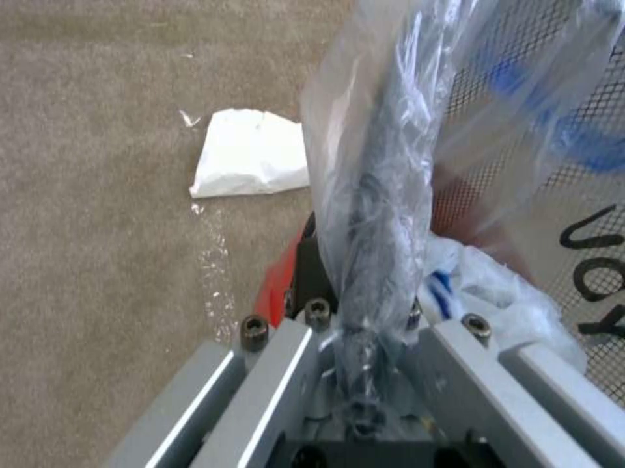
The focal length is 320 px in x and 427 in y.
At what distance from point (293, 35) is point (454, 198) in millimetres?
541

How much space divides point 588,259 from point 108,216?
1.751 ft

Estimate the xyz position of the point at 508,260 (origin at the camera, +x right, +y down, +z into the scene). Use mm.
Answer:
(136, 14, 217)

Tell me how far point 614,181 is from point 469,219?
7.6 cm

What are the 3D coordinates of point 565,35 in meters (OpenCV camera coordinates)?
(0.113, -0.066, 0.140)

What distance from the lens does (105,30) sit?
21.11 inches

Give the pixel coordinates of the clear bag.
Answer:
(403,84)

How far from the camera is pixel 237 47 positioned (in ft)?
1.996

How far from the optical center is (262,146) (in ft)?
1.698

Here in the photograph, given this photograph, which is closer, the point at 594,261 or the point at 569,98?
the point at 569,98

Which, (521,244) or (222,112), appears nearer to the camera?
(521,244)

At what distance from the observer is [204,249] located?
0.489m

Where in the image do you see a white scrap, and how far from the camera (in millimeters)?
(251, 153), 508 millimeters

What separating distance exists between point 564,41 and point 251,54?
0.559 meters

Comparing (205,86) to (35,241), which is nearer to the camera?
(35,241)

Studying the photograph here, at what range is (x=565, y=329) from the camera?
197 mm

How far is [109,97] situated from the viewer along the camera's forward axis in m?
0.508

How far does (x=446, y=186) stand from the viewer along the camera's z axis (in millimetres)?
219

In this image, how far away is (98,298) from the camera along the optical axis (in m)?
0.431
